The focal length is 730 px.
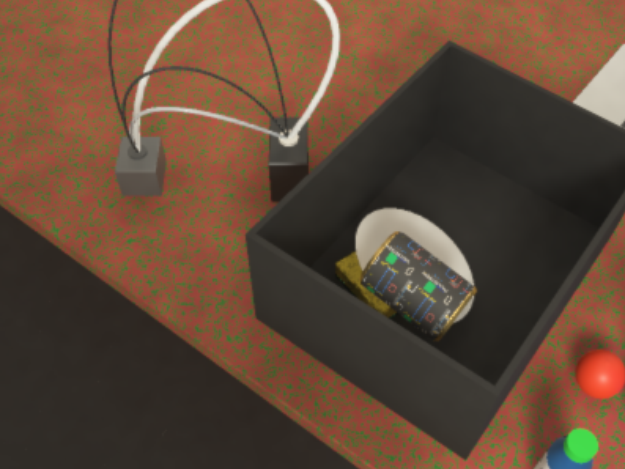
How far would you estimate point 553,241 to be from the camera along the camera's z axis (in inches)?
37.79

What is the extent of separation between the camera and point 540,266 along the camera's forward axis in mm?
935

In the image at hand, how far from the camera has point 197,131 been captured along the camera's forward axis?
1.08m

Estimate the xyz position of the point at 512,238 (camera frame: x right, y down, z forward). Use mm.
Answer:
(269, 5, 963)

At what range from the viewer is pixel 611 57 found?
1.18 m

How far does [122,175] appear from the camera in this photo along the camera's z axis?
974mm

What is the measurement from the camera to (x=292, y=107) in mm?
1113

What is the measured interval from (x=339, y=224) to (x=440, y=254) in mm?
135

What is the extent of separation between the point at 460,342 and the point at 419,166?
28.7 cm

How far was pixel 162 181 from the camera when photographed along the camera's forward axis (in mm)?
1016

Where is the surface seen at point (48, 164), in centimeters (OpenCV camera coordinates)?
(-35.8, -9.4, 104.2)

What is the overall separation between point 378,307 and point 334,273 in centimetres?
9.1

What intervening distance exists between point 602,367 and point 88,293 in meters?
1.18

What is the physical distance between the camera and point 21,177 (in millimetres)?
1028
